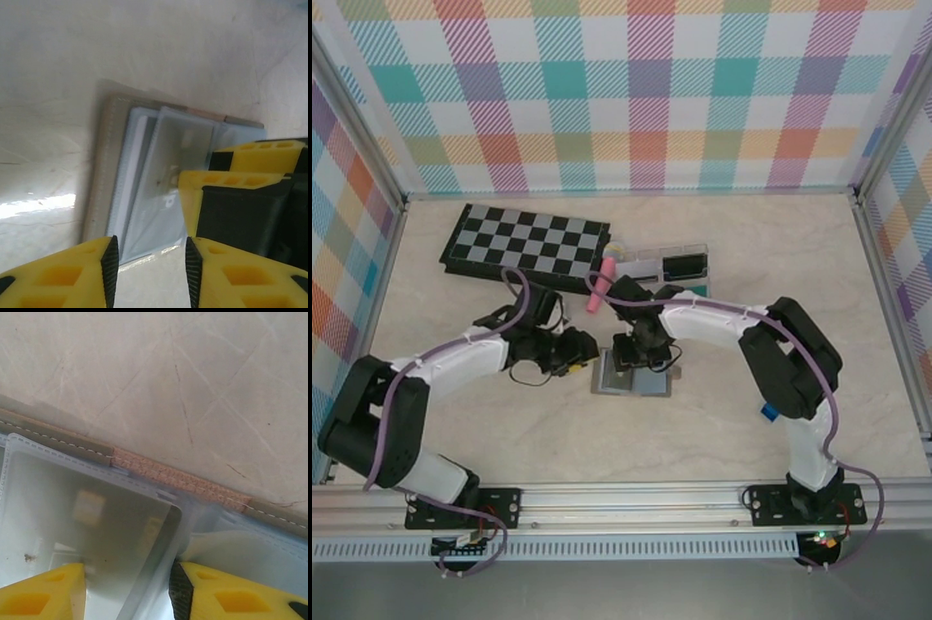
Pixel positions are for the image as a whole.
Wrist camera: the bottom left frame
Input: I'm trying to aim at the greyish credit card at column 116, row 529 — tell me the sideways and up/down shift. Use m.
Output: 0.005 metres left, 0.021 metres up
